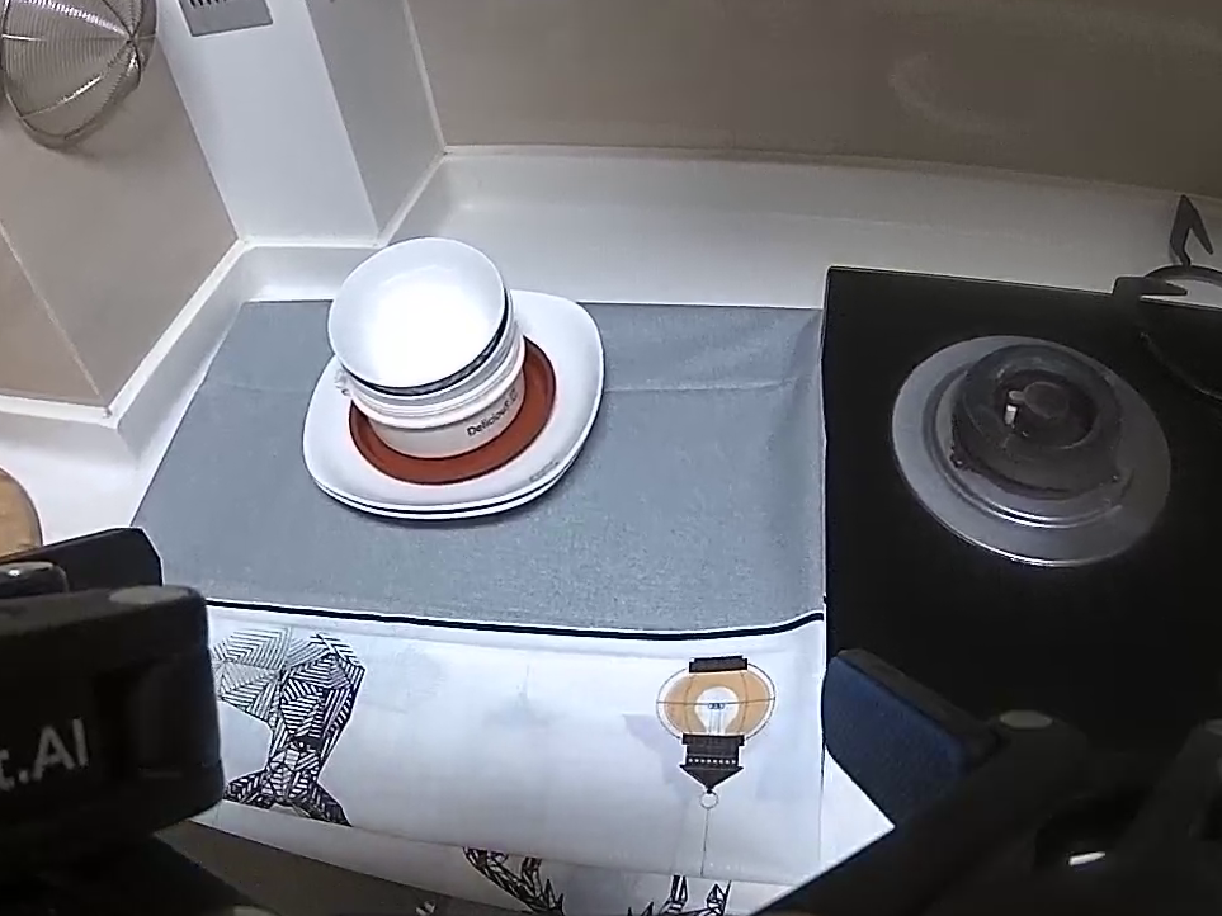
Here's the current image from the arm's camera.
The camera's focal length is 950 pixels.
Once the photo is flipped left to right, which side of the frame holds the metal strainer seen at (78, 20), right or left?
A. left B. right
B
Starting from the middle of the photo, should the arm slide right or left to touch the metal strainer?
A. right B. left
B
